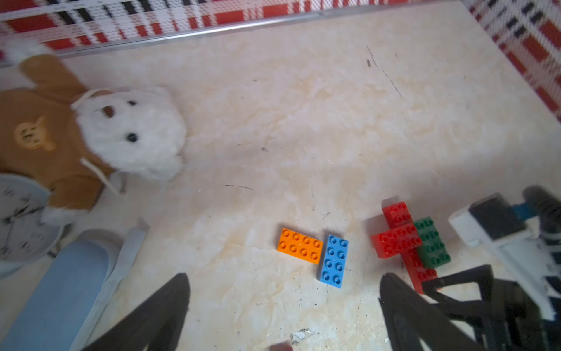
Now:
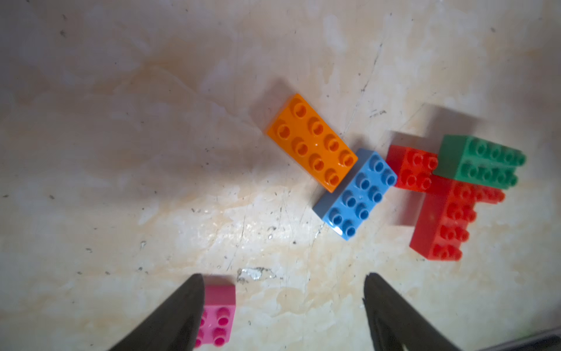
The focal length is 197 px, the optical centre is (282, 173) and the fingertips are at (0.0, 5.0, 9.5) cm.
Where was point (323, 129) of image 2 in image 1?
[299, 236]
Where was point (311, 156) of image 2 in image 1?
[300, 250]
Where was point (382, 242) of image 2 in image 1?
[371, 284]
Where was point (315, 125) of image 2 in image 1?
[295, 236]
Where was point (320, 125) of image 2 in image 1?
[298, 235]
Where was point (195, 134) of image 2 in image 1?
[248, 264]
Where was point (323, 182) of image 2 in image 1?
[311, 260]
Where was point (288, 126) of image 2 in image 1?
[285, 242]
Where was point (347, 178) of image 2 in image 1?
[322, 253]
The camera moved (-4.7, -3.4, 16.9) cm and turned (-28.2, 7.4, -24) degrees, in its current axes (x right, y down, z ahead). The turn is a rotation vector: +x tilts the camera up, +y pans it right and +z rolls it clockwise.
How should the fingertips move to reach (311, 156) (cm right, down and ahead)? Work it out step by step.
Same point in image 1: (300, 250)
Lens distortion: small
Without the rotation = (300, 250) rotated by (28.2, -7.4, 24) degrees = (263, 147)
Disparity in x = 263 - 311 = -48 px
Pixels from centre = 263 - 282 = -19 px
Depth = (focal length × move right - pixels from centre × move ahead) / disparity = (197 × (-4.7) - (-19) × 16.9) / (-48) = (-925.9 - (-321.1)) / (-48) = -604.8 / (-48) = 12.6 cm
Right of the camera = (x - centre x) × depth / focal length = (311 - 282) × 12.6 / 197 = 1.9 cm
Down from the camera = (y - centre y) × depth / focal length = (156 - 173) × 12.6 / 197 = -1.1 cm
Offset = (right, down, depth) - fingertips = (1.9, -1.1, 12.6) - (0.0, 5.0, 9.5) = (1.9, -6.1, 3.1) cm
Would closing now pinch that exact spot? no
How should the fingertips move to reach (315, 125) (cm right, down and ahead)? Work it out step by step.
Same point in image 1: (295, 236)
Lens distortion: small, but non-square pixels can throw off triangulation
Depth by eye ≈ 13.0 cm
Right of the camera ≈ 2.2 cm
Down from the camera ≈ -3.0 cm
Offset = (right, down, depth) - fingertips = (2.2, -3.0, 13.0) - (0.0, 5.0, 9.5) = (2.2, -8.0, 3.5) cm
Would closing now pinch that exact spot? no
